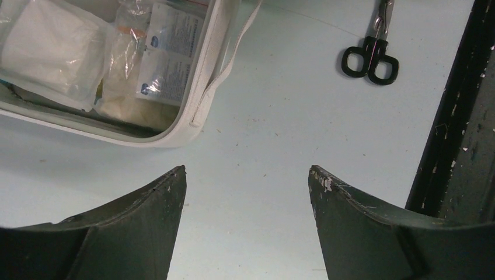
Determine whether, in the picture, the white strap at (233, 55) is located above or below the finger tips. The white strap at (233, 55) appears above the finger tips in the picture.
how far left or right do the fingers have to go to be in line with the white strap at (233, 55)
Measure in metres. 0.012 m to the left or so.
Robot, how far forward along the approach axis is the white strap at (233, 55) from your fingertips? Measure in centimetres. Approx. 12.6 cm.
